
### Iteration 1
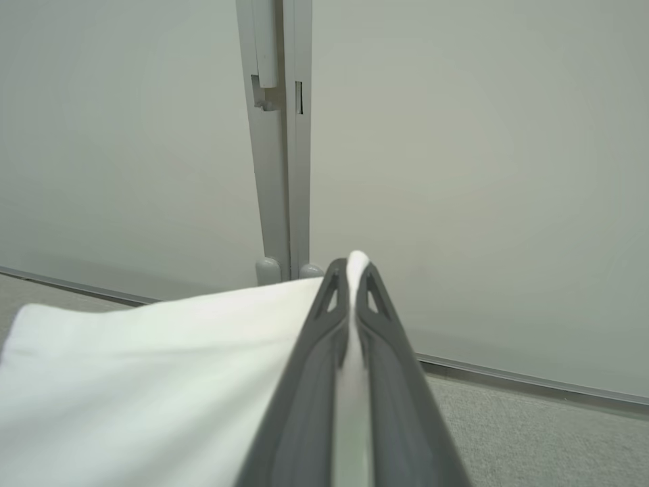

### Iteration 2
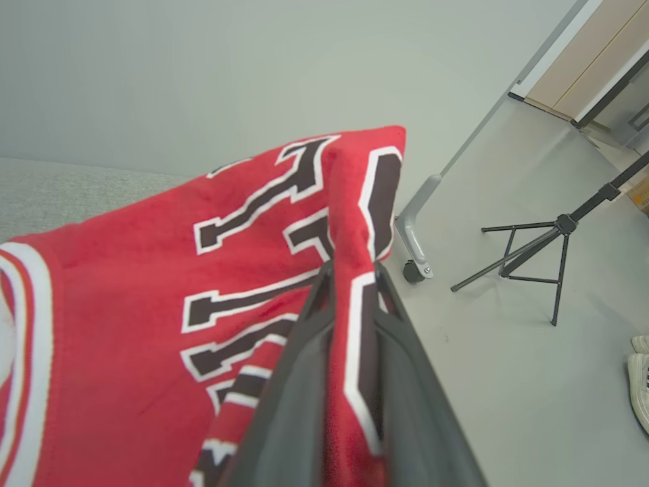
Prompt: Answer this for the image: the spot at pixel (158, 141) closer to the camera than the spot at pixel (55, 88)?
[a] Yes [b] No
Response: b

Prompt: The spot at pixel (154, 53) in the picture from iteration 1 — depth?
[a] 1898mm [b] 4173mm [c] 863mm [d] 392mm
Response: d

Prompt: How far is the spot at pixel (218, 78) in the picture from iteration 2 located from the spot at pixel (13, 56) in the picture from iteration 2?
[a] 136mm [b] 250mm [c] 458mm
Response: b

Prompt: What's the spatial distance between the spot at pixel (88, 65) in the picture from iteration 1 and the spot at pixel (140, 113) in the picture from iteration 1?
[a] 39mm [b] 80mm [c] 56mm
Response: b

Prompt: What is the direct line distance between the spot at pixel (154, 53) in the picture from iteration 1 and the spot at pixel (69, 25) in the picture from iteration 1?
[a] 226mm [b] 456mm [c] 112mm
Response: c

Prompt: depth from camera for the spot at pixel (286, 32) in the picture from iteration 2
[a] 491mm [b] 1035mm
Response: a

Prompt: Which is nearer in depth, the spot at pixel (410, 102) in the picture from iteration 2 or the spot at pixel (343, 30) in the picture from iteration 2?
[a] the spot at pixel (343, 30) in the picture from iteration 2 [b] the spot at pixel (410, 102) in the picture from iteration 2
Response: a

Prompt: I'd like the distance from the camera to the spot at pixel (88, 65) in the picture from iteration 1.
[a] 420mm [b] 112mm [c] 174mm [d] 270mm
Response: a

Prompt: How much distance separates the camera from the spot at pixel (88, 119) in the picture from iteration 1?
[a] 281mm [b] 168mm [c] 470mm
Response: c

